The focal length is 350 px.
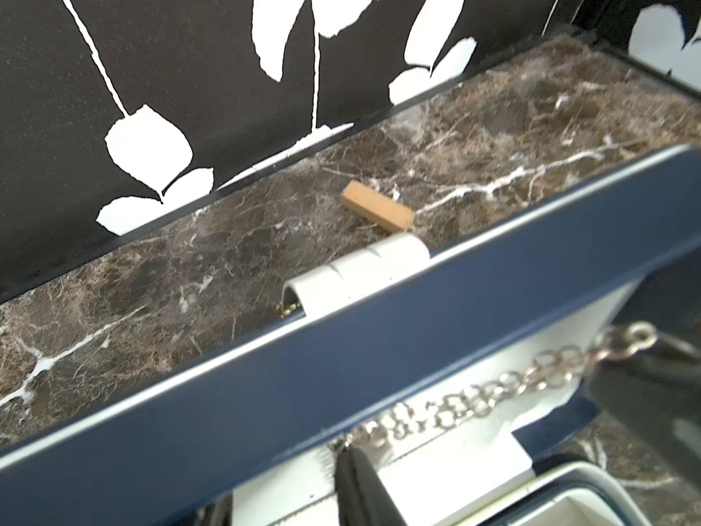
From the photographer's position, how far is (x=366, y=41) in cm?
38.4

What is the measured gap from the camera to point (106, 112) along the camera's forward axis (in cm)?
27.0

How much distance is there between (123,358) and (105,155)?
179 mm

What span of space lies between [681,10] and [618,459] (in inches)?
22.23

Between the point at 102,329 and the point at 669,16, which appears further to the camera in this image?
the point at 669,16

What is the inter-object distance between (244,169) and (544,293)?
371 mm

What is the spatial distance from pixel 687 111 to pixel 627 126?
7.3cm

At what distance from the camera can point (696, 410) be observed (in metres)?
0.079

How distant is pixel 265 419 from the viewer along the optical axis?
0.070 metres

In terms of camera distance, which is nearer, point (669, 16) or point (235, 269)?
point (235, 269)

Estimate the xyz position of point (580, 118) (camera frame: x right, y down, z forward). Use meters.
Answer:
(0.263, -0.159, 0.474)

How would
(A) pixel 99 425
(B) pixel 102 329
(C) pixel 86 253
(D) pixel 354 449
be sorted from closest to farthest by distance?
(A) pixel 99 425, (D) pixel 354 449, (B) pixel 102 329, (C) pixel 86 253

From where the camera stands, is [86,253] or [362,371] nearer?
[362,371]

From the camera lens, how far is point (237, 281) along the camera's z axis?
32.9 centimetres

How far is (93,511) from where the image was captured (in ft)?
0.192

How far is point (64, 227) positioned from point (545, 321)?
16.12 inches

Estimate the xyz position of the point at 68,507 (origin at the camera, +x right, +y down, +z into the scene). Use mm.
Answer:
(-54, 45, 59)

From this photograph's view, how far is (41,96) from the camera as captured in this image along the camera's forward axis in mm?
235

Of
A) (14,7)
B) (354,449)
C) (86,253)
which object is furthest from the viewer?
(86,253)

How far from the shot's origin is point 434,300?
0.289 feet

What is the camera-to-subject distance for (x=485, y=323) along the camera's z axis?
85 millimetres

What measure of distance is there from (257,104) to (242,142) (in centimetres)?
4.2

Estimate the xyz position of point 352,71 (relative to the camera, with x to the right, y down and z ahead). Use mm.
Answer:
(-1, -200, 400)
